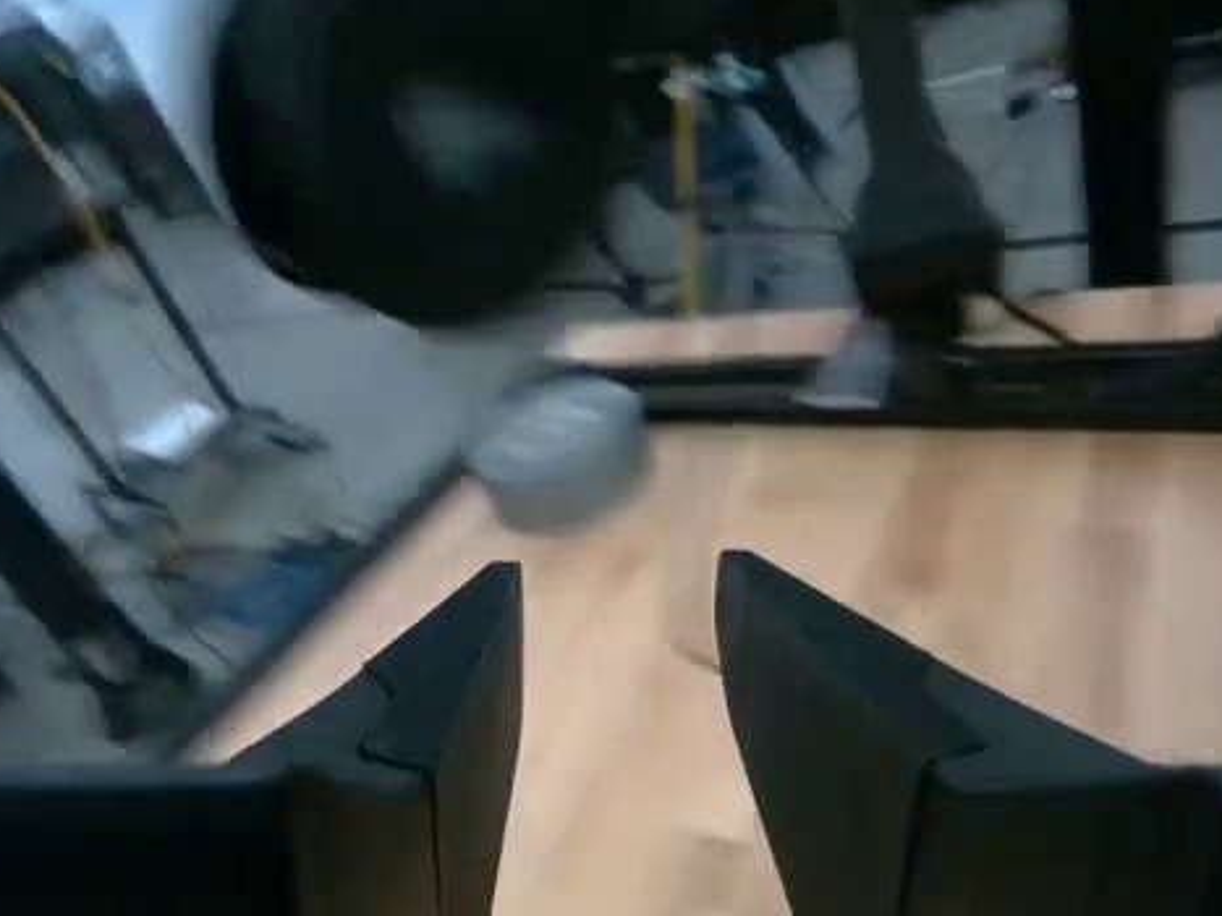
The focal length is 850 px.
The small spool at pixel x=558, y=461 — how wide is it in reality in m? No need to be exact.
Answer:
0.13 m.
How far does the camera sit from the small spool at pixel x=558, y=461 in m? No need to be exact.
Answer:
0.64 m.
